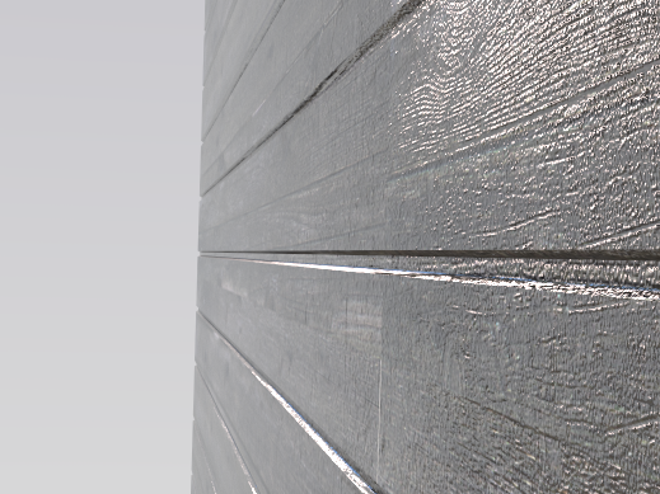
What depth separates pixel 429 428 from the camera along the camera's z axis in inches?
20.0

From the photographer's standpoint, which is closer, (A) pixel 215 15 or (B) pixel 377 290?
(B) pixel 377 290

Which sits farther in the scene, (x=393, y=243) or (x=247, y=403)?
(x=247, y=403)

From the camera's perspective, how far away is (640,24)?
0.31 meters

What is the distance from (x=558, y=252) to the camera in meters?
0.36

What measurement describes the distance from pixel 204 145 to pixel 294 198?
1.49 meters

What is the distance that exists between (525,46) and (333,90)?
398 mm

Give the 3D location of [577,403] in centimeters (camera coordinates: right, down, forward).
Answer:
(7, 5, 34)

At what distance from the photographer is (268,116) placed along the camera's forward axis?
119 cm

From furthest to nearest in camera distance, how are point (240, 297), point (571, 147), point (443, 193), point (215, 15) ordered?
point (215, 15)
point (240, 297)
point (443, 193)
point (571, 147)

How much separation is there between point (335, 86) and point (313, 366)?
0.21 metres

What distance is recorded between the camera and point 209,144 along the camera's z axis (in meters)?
2.25

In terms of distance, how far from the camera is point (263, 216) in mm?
1209

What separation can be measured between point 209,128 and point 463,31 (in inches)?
73.4

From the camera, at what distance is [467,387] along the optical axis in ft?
1.48

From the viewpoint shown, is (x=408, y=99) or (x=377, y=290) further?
(x=377, y=290)

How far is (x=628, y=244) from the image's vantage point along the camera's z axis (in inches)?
12.2

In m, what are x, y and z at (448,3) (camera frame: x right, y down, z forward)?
(0.05, -0.11, 0.50)

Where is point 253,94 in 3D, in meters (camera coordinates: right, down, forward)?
(-0.09, -0.18, 1.36)

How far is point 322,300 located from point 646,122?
0.52 meters

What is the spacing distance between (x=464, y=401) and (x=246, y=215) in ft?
3.21

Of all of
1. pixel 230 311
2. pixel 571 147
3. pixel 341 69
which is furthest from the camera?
pixel 230 311

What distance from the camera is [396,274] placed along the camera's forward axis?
586 mm
